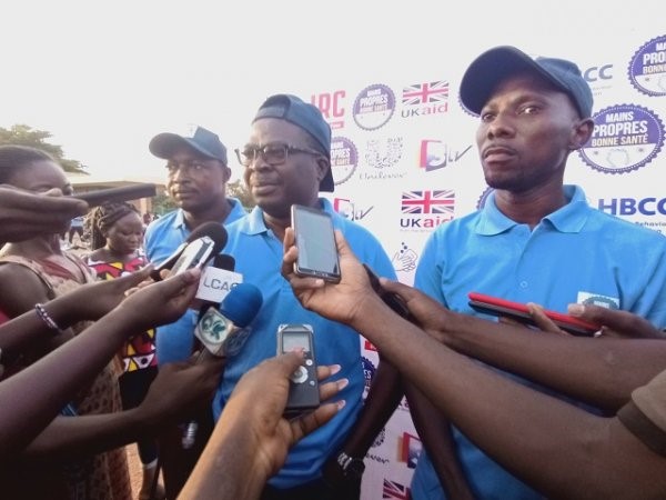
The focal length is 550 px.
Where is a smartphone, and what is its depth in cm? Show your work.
Location: (525, 316)
Edges: (467, 296), (596, 330)
Size in pixels = √((596 − 467)² + (330 − 296)²) = 133 px
True size ≈ 17.4 cm
Distance = focal length × true size ÷ size in pixels = 550 × 17.4 ÷ 133 = 72.0 cm
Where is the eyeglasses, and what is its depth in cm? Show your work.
Location: (270, 152)
Edges: (236, 156), (319, 151)
Size in pixels = √((319 − 236)² + (156 − 151)²) = 83 px
True size ≈ 15.3 cm
Distance = focal length × true size ÷ size in pixels = 550 × 15.3 ÷ 83 = 101.4 cm
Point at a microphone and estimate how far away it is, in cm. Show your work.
Location: (225, 332)
Edges: (182, 446), (245, 283)
Size in pixels = √((245 − 182)² + (446 − 283)²) = 175 px
True size ≈ 24.1 cm
Distance = focal length × true size ÷ size in pixels = 550 × 24.1 ÷ 175 = 75.7 cm
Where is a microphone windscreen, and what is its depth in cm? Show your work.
Location: (242, 305)
Edges: (230, 319), (255, 287)
Size in pixels = √((255 − 230)² + (319 − 287)²) = 41 px
True size ≈ 5.8 cm
Distance = focal length × true size ÷ size in pixels = 550 × 5.8 ÷ 41 = 77.8 cm
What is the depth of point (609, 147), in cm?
121.5
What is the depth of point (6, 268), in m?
0.923
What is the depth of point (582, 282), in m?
0.812
